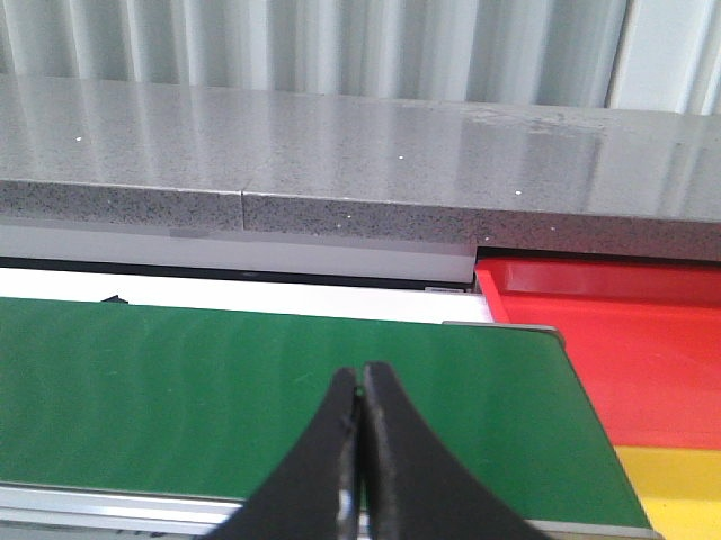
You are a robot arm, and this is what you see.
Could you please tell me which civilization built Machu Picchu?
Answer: The Inca
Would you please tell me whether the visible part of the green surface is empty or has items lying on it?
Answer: The visible part of the green surface is empty.
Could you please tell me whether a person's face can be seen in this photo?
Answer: No, there isn't one.
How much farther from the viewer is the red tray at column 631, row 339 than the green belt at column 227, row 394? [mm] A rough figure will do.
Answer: It's 195mm deeper.
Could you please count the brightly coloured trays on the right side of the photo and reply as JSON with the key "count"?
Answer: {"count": 2}
